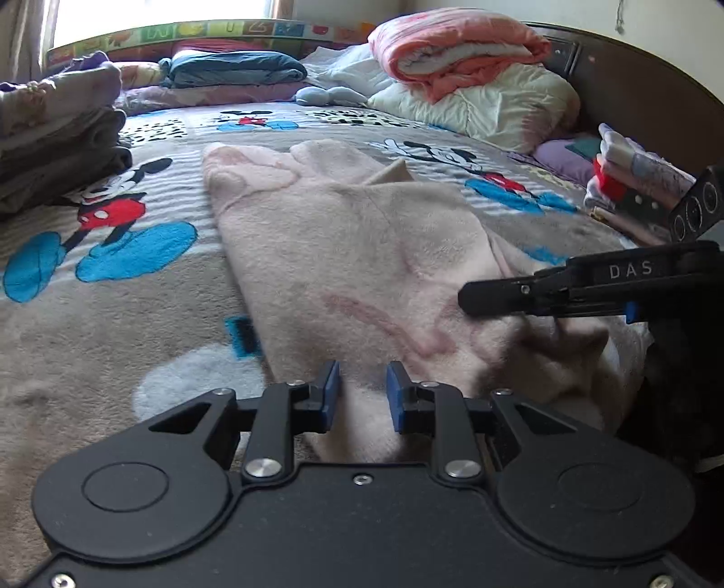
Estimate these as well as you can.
At which pixel can you see the cartoon blanket, and how far away, in centimeters?
<113, 289>, 18.9 cm
please estimate depth for pixel <309, 116>
Answer in centimeters.
I'd estimate 80.5 cm.
Point to the bed, then give the depth in centimeters.
<135, 316>, 17.5 cm
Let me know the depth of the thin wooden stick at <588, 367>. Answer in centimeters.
I can't spot any thin wooden stick.
